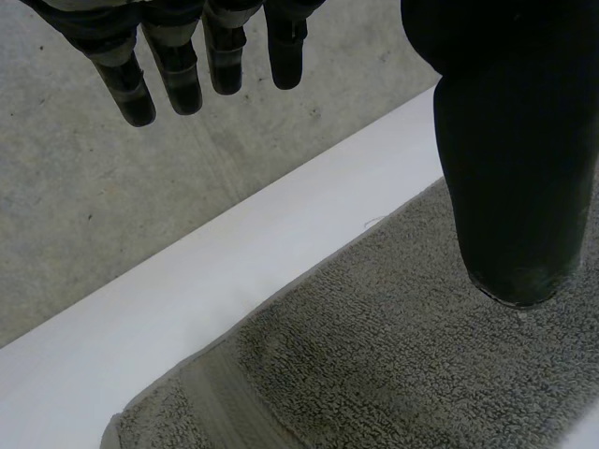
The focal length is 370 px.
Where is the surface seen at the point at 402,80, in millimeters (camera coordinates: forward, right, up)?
(791, 222, 318)

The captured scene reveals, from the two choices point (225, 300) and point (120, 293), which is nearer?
point (225, 300)

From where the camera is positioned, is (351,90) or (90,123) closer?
(90,123)

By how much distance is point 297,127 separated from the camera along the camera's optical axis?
68.3cm

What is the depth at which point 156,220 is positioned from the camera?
0.588m

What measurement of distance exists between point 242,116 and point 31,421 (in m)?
0.494

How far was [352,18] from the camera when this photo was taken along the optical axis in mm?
699

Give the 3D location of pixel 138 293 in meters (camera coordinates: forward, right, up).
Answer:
(0.487, -0.215, -0.087)

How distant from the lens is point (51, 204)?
513mm

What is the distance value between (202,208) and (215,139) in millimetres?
117

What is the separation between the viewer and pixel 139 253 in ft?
1.918

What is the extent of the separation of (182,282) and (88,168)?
0.229m

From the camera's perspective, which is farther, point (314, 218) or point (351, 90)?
point (351, 90)

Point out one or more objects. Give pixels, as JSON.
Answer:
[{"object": "towel", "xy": [393, 355]}]

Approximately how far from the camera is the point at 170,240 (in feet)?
1.981

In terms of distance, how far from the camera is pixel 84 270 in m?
0.550

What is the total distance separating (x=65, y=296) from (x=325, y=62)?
0.591 m

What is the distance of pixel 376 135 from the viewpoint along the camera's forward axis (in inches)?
26.57
